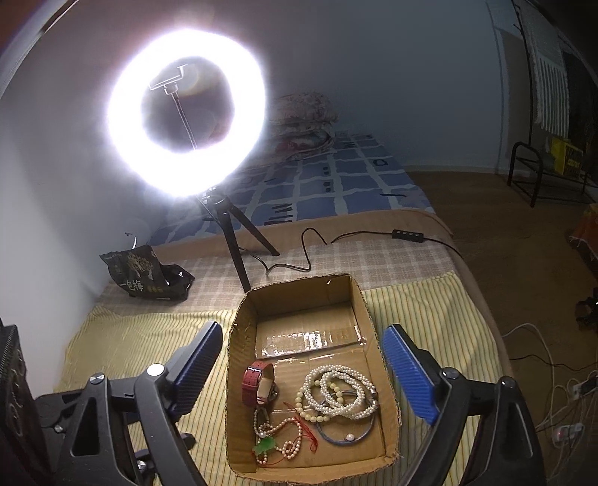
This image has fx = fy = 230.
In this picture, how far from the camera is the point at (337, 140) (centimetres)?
Roughly 125.2 cm.
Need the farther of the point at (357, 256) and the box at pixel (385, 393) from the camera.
The point at (357, 256).
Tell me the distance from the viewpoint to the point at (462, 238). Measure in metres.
Roughly 0.893 m.
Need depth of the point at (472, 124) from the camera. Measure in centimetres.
Roughly 112.5 cm.
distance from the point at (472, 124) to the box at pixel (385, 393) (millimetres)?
Roughly 1896 mm.
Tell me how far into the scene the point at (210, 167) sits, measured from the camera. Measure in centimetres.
Roughly 32.5 cm.
